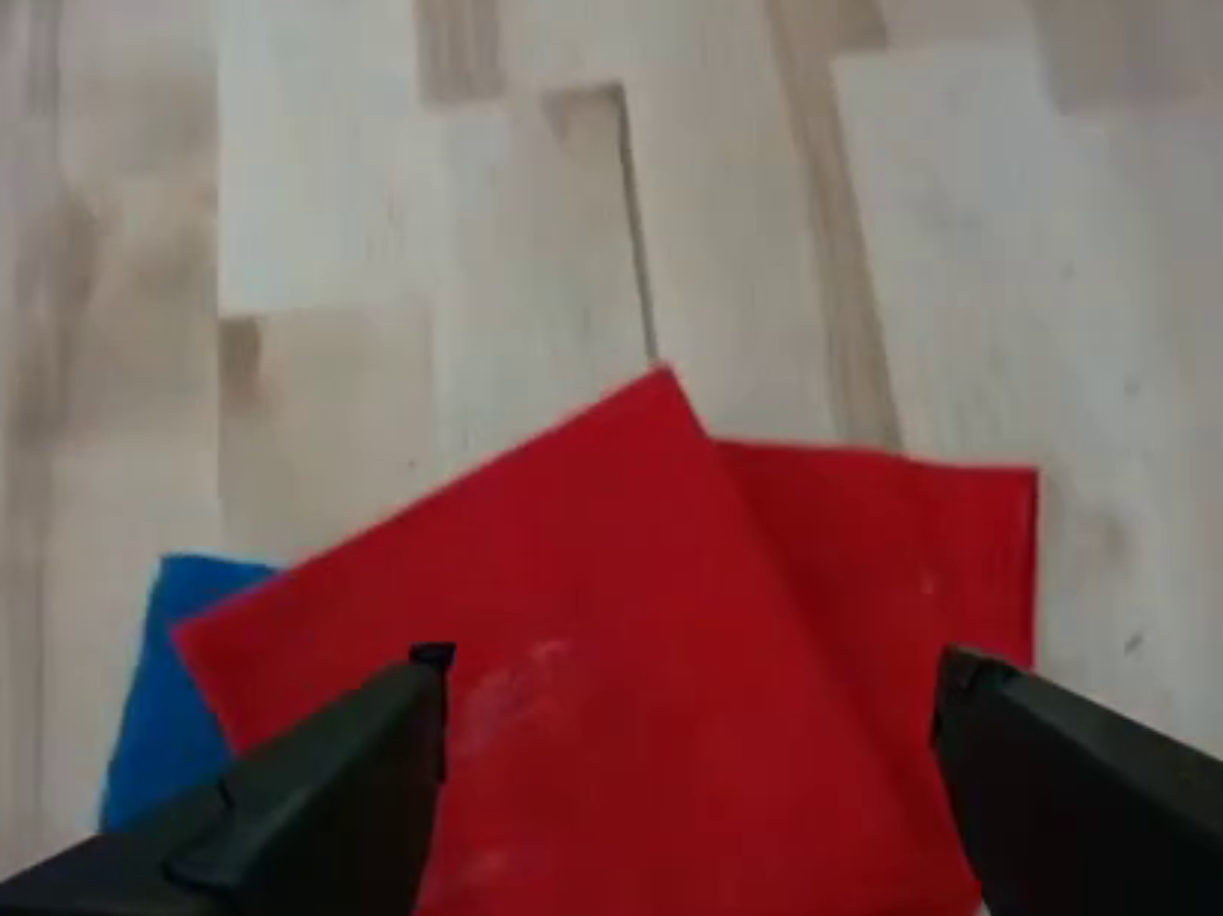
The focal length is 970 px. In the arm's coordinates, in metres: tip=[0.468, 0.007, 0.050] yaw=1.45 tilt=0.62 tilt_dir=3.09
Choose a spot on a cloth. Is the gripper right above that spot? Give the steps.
Cloth: at (630, 720)
Spot straight below the gripper: (688, 713)
Offset right in the image: about -0.009 m
Offset up in the image: about -0.001 m
Image right, in the arm's axes = (cos(yaw), sin(yaw)) = (cos(1.45), sin(1.45)) = (0.121, 0.993)
Image up, in the arm's axes = (-sin(yaw), cos(yaw)) = (-0.993, 0.121)
Move = offset right * image right + offset up * image up = -0.009 * (0.121, 0.993) + (-0.001) * (-0.993, 0.121) = (0.000, -0.009) m
New position = tip + move = (0.468, 0.007) + (0.000, -0.009) = (0.468, -0.002) m
Distance to move = sqrt(0.000^2 + (-0.009)^2) = 0.009 m
Lined up (within 0.02 m)? 0.009 < 0.02, so yes
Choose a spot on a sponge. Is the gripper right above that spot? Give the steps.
Sponge: at (159, 714)
Spot straight below the gripper: (688, 713)
Offset right in the image: about -0.086 m
Offset up in the image: about 0.000 m
Image right, in the arm's axes = (cos(yaw), sin(yaw)) = (cos(1.45), sin(1.45)) = (0.121, 0.993)
Image up, in the arm's axes = (-sin(yaw), cos(yaw)) = (-0.993, 0.121)
Move = offset right * image right + offset up * image up = -0.086 * (0.121, 0.993) + 0.000 * (-0.993, 0.121) = (-0.010, -0.085) m
New position = tip + move = (0.468, 0.007) + (-0.010, -0.085) = (0.458, -0.078) m
Distance to move = sqrt((-0.010)^2 + (-0.085)^2) = 0.086 m
Lined up (within 0.02 m)? 0.086 >= 0.02, so no
